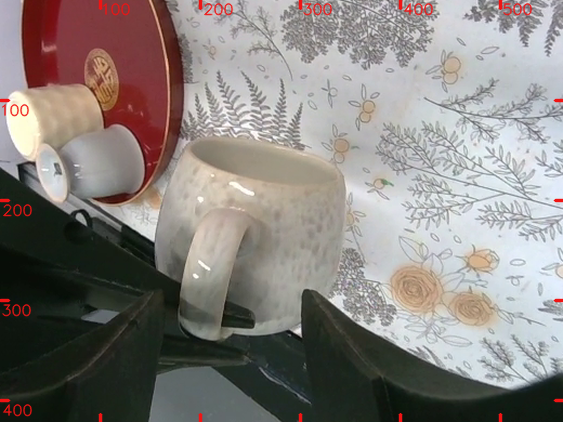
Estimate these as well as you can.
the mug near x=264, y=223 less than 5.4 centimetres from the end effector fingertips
Yes.
